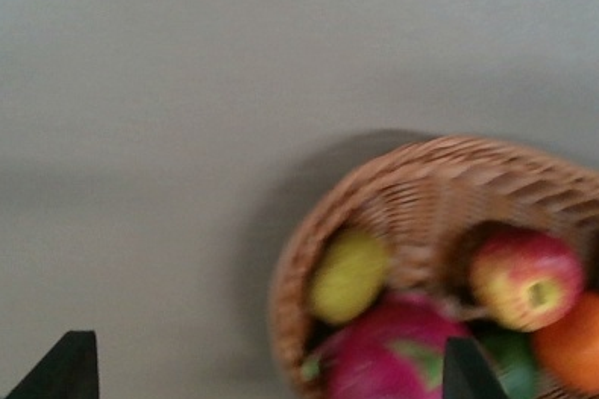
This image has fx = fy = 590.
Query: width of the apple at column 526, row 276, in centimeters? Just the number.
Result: 7.2
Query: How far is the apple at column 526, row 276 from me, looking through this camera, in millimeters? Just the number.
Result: 399
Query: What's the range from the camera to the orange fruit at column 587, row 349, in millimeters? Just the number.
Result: 407
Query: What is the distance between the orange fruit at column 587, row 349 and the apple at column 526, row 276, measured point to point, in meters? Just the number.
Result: 0.070
